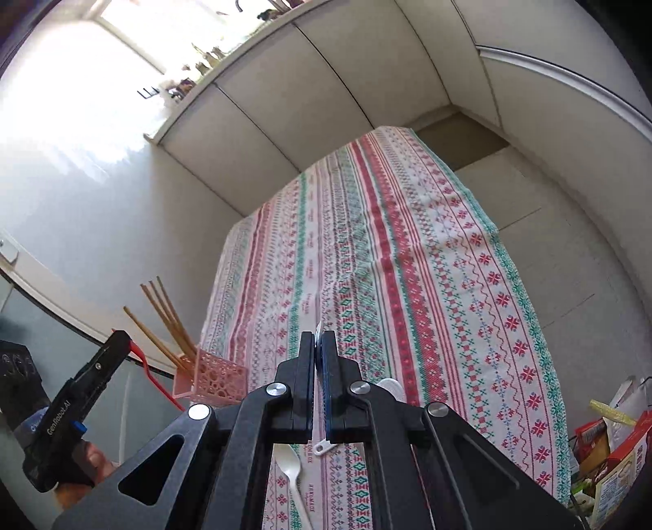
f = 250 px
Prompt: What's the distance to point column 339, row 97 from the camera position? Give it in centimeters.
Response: Roughly 84.5 centimeters from the viewpoint.

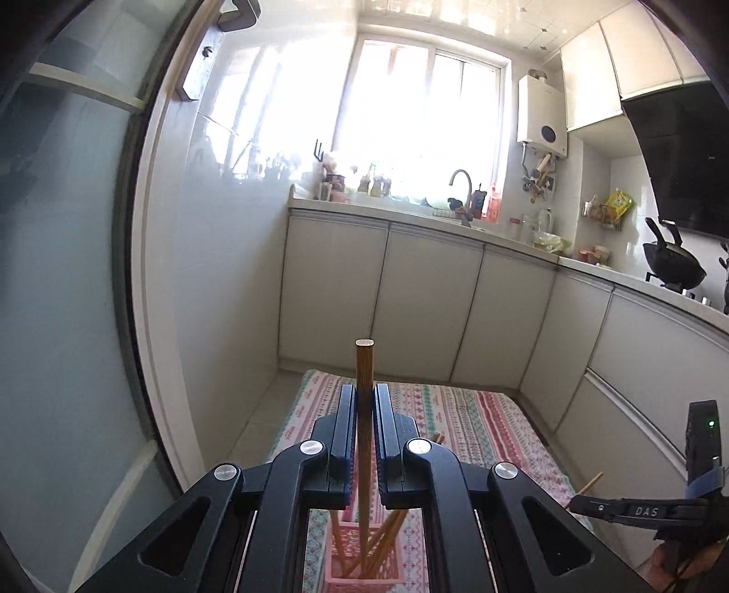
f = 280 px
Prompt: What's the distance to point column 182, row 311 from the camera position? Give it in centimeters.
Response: Roughly 47.1 centimeters from the viewpoint.

